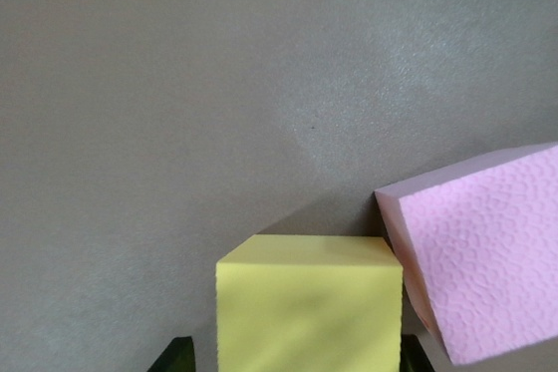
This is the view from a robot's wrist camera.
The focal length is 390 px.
Q1. To move the pink block located at x=499, y=236 onto the spot of the yellow block located at x=309, y=304 by the shortest path, which way does it go in the image, right or left?
A1. left

Q2. Suppose the picture is drawn on a screen starting at its top row. Which shows up first, the yellow block located at x=309, y=304 or the pink block located at x=499, y=236?
A2. the pink block

Q3. If a robot misplaced the pink block located at x=499, y=236 onto the yellow block located at x=309, y=304's location, which direction in the image fixes it, right or left?
A3. right

Q4. In image coordinates where y increases downward, which object has the smaller y value: the pink block located at x=499, y=236 or the yellow block located at x=309, y=304?
A4. the pink block

